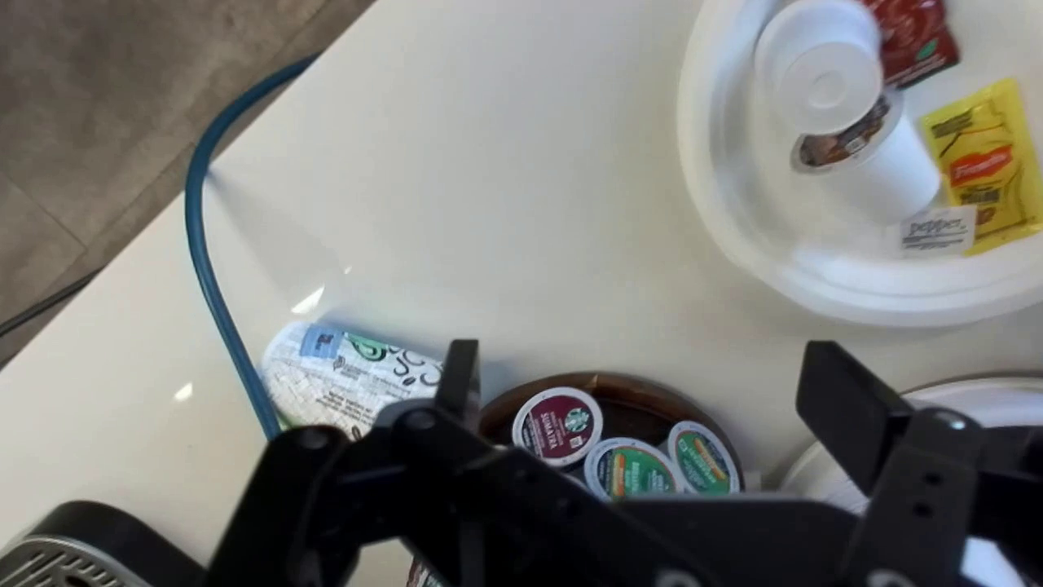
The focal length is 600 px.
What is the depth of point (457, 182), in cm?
32.6
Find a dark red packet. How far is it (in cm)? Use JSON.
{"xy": [917, 40], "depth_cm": 25.3}
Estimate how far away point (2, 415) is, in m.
0.48
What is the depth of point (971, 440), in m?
0.11
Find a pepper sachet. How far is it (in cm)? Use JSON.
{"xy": [938, 228], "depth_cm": 29.0}
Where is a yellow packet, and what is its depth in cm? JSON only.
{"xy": [990, 163], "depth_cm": 27.4}
